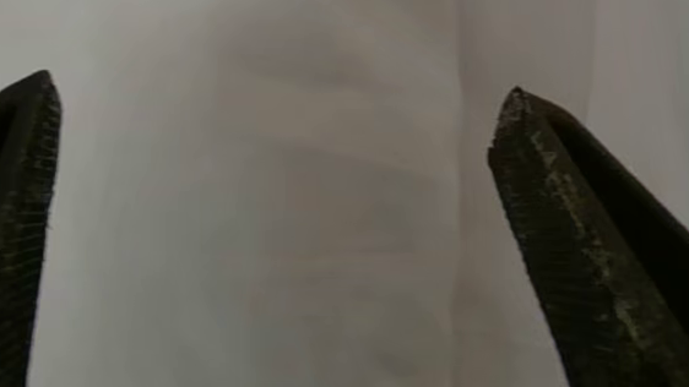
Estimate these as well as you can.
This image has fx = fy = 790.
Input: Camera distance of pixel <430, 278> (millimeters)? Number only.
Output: 201
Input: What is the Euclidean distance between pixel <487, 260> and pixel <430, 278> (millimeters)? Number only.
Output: 20
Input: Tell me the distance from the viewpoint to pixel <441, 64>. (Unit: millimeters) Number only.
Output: 197
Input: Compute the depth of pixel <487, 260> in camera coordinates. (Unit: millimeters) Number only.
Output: 213
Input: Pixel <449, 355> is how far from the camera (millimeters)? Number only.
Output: 206
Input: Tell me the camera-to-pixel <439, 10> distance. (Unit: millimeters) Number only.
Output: 195
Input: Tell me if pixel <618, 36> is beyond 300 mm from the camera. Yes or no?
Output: no
